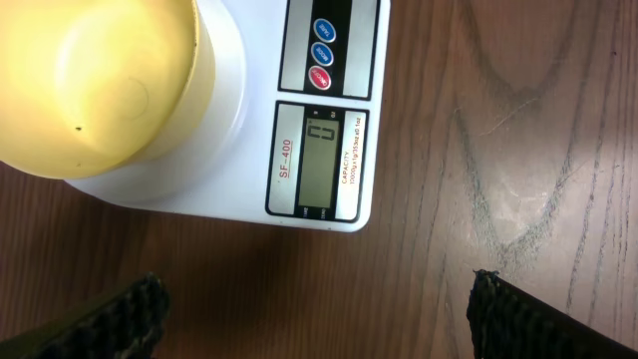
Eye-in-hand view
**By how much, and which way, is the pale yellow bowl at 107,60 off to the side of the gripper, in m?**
left 0.122 metres

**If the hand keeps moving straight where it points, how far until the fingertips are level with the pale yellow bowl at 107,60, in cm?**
about 12.4 centimetres

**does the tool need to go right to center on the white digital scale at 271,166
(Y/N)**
N

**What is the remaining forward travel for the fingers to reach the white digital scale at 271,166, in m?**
about 0.105 metres

